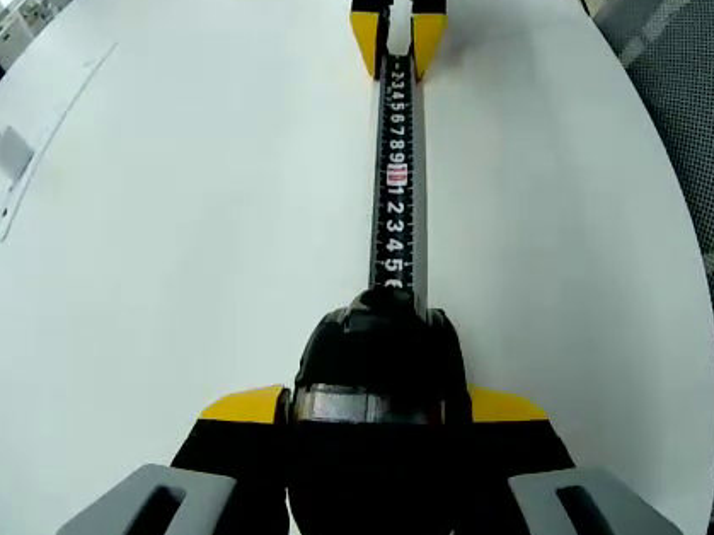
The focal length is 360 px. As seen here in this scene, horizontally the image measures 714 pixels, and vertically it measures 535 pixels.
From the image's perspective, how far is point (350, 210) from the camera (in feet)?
0.651

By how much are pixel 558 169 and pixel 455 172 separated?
0.067 meters

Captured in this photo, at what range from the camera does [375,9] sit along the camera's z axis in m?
0.193

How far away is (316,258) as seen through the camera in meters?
0.191

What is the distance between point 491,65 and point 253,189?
7.81 inches

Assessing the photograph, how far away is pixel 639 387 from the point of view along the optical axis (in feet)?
0.470

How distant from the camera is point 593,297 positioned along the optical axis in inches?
6.48

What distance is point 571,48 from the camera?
231 mm

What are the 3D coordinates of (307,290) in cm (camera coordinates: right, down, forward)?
(-2.6, 1.2, 18.5)

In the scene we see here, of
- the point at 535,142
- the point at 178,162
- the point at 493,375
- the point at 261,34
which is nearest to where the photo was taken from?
the point at 493,375

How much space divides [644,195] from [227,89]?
0.321 m

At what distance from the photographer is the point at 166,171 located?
22.9cm

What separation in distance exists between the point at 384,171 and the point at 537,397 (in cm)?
14.8

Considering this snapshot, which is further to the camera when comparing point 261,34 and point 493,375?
point 261,34

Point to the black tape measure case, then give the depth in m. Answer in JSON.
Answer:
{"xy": [375, 425], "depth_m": 0.081}

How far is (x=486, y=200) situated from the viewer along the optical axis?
0.628ft

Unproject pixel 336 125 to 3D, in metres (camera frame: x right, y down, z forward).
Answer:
(-0.014, -0.092, 0.221)

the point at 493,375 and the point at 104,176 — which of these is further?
the point at 104,176
